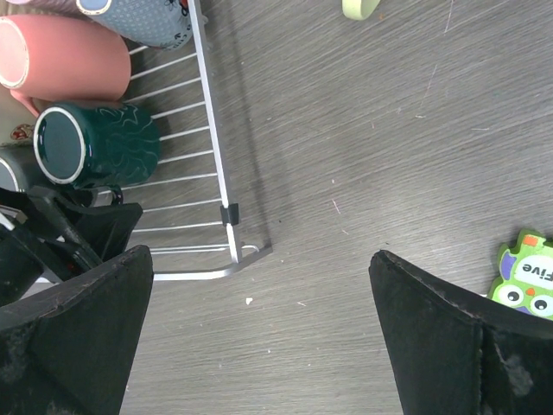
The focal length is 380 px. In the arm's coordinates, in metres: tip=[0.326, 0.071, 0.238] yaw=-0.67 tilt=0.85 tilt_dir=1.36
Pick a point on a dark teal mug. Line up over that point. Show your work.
Dark teal mug: at (95, 138)
Where the gripper would land: (372, 201)
Gap right in the picture: about -0.227 m
Gap up in the picture: about 0.058 m
Picture right, in the arm's axes = (cos(yaw), sin(yaw)) = (cos(-0.67), sin(-0.67)) = (0.784, -0.621)
Picture up, in the arm's axes = (-sin(yaw), cos(yaw)) = (0.621, 0.784)
Move = gap right * picture right + gap up * picture up = -0.227 * (0.784, -0.621) + 0.058 * (0.621, 0.784) = (-0.142, 0.186) m
New position = tip + move = (0.326, 0.071) + (-0.142, 0.186) = (0.184, 0.257) m
Distance to move = sqrt((-0.142)^2 + 0.186^2) = 0.234 m
Lined up before the move (within 0.02 m)? 0.234 >= 0.02, so no
